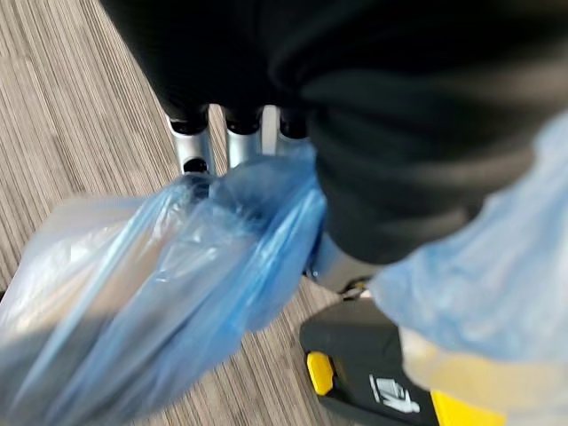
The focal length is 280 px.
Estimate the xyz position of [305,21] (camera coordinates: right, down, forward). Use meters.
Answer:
(0.003, -0.036, 0.048)

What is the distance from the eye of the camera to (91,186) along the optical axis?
546 mm

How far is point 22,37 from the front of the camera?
20.24 inches

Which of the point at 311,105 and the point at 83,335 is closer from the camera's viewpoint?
the point at 311,105

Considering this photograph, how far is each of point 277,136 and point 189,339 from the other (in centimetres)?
8.8

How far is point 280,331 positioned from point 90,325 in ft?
2.313

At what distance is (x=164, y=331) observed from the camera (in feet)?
0.290

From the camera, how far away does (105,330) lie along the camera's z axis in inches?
3.42

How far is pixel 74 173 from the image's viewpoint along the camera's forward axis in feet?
1.750

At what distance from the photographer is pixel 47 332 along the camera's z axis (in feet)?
0.276

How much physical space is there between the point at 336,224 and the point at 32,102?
27.30 inches

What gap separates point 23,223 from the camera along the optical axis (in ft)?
1.573

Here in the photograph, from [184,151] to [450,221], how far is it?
0.118 metres

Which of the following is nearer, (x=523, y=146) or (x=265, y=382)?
(x=523, y=146)

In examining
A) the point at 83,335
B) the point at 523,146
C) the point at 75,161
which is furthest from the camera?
the point at 75,161

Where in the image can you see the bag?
(169, 294)

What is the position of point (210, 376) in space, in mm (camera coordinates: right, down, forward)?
(-179, 332, 627)

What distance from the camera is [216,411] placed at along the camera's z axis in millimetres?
624
